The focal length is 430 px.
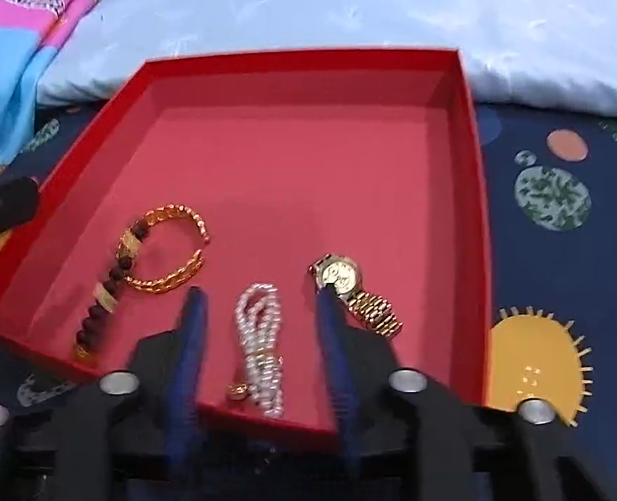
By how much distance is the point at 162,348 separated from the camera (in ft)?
0.308

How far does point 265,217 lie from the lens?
253 millimetres

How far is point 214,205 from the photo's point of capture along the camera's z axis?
263mm

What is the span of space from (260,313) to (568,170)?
0.693 feet

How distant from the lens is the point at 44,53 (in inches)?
14.42

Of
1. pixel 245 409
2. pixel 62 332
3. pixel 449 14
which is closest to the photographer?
pixel 245 409

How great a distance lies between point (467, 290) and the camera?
189 millimetres

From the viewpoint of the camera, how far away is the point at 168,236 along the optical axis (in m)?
0.251

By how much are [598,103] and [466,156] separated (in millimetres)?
144

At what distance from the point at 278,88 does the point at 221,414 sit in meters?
0.240

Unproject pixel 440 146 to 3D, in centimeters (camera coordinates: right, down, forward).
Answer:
(8.7, -6.5, 26.9)

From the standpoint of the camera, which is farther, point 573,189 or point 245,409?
point 573,189

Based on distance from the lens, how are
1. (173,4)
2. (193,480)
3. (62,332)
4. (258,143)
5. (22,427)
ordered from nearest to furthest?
(22,427)
(193,480)
(62,332)
(258,143)
(173,4)

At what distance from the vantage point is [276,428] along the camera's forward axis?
13.8cm

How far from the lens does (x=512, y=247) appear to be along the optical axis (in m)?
0.219

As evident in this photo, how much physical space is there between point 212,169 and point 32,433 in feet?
0.772

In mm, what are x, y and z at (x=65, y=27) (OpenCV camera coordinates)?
(-278, -253, 396)

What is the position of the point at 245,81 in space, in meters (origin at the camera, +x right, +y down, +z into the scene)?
(-0.046, -0.125, 0.304)

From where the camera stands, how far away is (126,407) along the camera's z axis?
74mm

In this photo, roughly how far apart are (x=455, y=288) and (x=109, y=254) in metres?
0.199

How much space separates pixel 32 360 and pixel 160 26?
13.22 inches

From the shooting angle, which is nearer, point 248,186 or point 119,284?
point 119,284

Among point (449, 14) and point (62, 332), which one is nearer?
point (62, 332)
